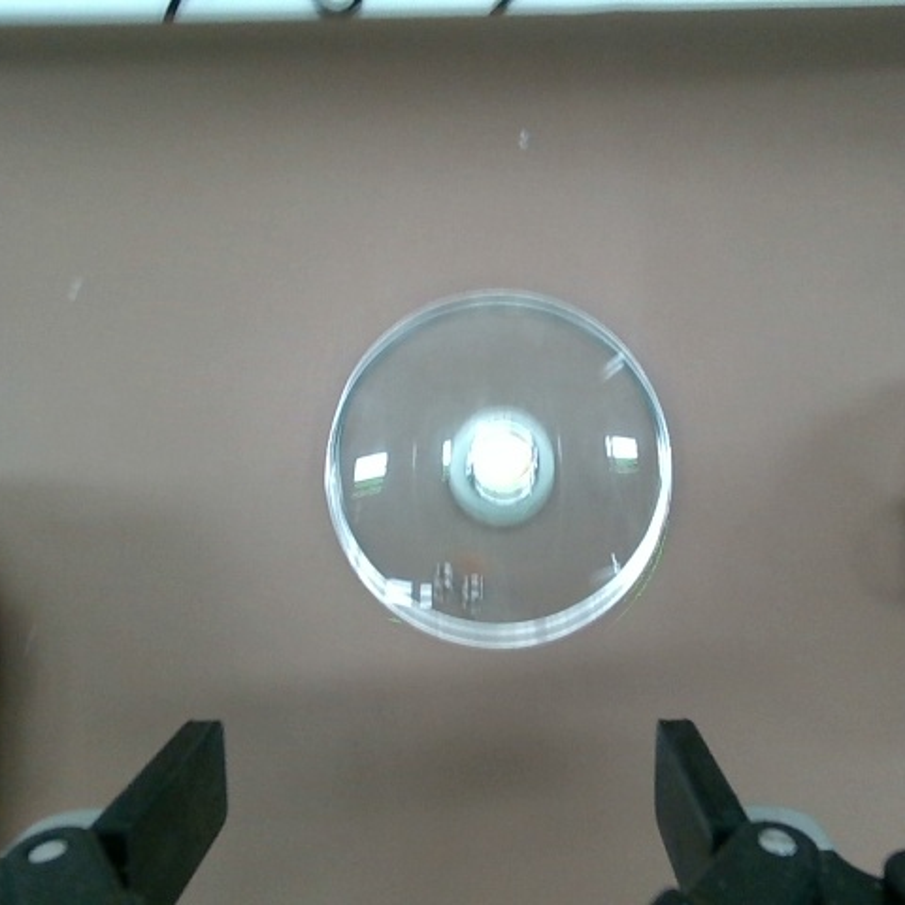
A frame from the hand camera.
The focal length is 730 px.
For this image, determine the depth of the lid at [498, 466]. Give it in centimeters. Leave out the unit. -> 49.6
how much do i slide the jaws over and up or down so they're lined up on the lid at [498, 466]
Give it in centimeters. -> 1.7 to the right; 2.9 up
